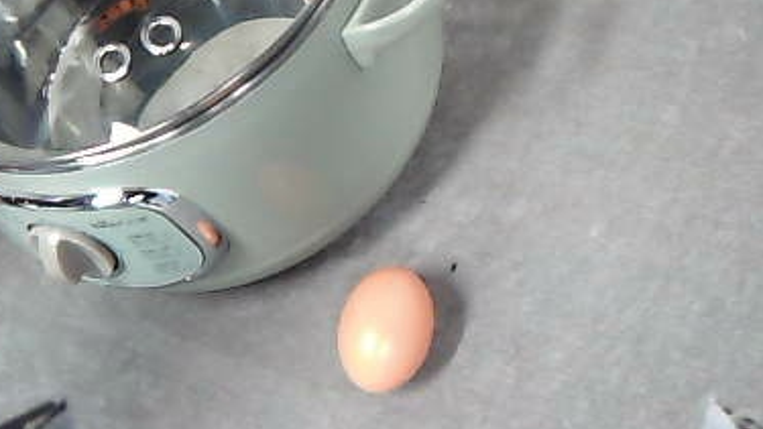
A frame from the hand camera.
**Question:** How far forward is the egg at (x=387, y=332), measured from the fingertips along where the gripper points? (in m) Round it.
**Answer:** Roughly 0.24m ahead of the tips.

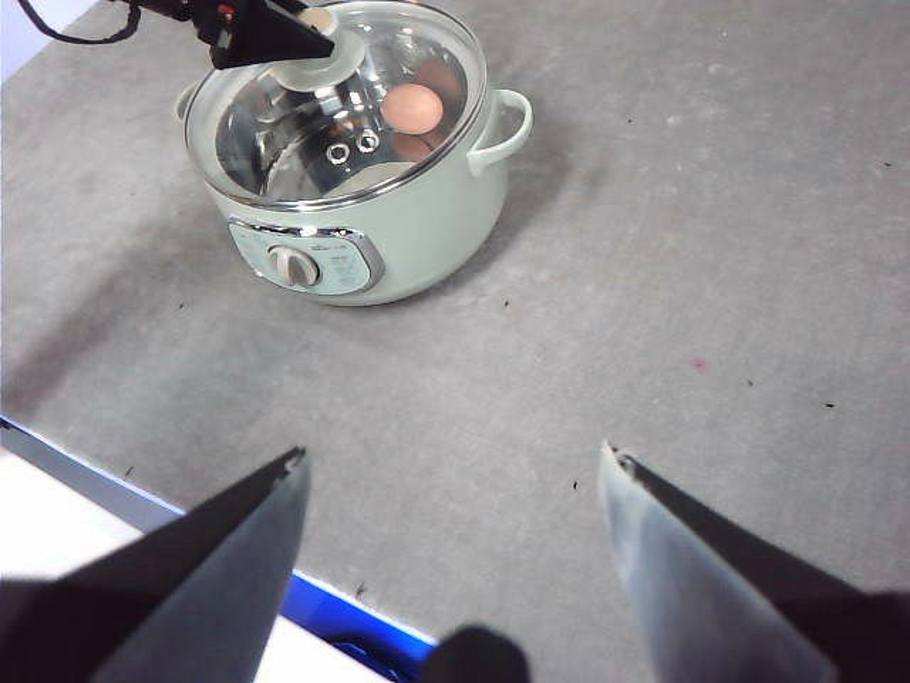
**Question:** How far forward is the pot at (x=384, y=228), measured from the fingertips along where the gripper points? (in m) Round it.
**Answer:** Roughly 0.34m ahead of the tips.

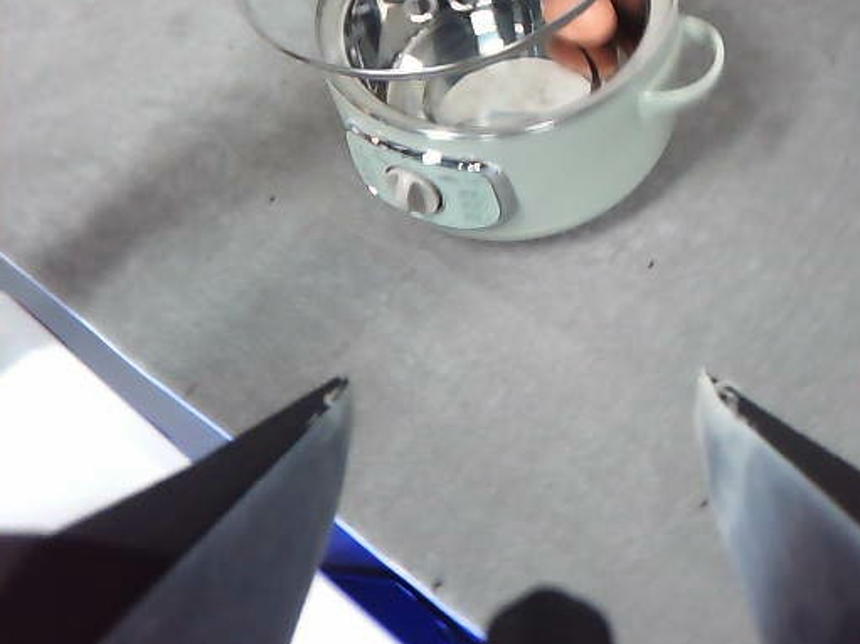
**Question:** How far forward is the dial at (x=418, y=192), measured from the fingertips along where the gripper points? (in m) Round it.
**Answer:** Roughly 0.33m ahead of the tips.

